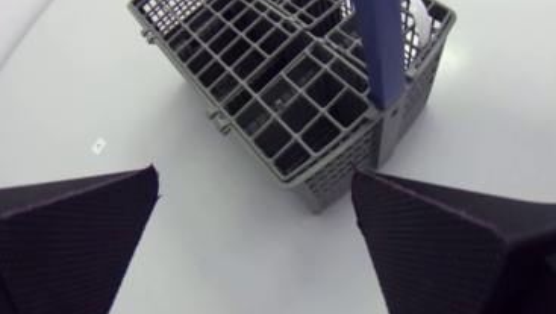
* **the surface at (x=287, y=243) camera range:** 28.1 centimetres
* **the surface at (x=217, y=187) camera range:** 31.2 centimetres
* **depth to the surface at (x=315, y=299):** 26.1 centimetres
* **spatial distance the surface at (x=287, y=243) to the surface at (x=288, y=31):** 17.0 centimetres
